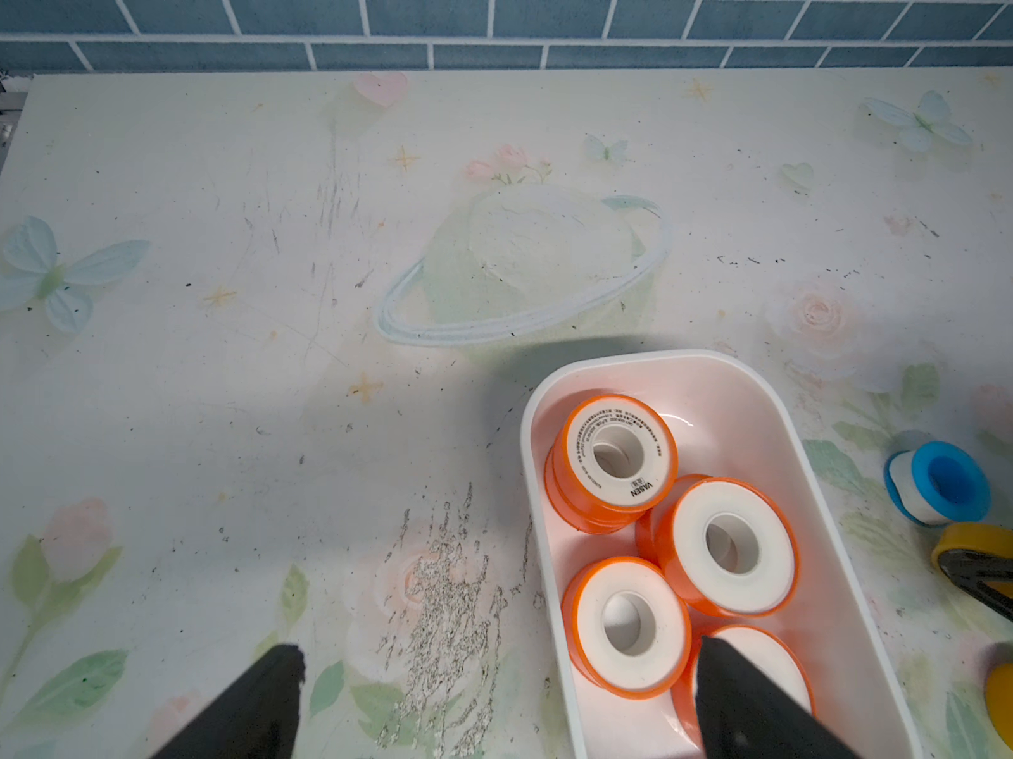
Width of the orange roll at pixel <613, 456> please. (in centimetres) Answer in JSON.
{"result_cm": 7.0}
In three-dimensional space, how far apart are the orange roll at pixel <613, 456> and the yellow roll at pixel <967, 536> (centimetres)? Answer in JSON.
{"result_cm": 23.5}
